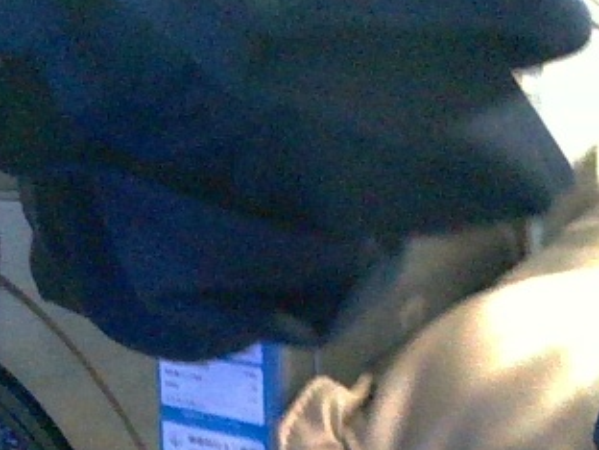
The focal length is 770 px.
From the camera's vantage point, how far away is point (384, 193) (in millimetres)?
198

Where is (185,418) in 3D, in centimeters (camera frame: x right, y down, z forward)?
(-5.9, 9.9, 38.7)

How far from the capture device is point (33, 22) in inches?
7.33

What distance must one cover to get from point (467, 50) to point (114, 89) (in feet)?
0.291

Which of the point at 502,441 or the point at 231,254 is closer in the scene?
the point at 231,254

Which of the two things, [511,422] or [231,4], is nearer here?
[231,4]

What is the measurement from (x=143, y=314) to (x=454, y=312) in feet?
0.653

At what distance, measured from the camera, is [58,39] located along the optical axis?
189 mm

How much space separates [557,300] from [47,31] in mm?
282

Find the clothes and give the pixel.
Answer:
(164, 58)

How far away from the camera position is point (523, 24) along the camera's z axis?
174 mm

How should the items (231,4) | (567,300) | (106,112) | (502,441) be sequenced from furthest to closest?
(567,300)
(502,441)
(106,112)
(231,4)

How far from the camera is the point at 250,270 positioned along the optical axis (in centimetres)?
22.5

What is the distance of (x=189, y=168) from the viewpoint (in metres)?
0.214

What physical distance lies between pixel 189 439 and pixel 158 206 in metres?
0.204

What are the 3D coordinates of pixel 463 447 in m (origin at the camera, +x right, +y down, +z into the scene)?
(0.067, 0.092, 0.327)

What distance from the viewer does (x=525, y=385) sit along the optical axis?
0.329 m

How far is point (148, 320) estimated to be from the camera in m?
0.246
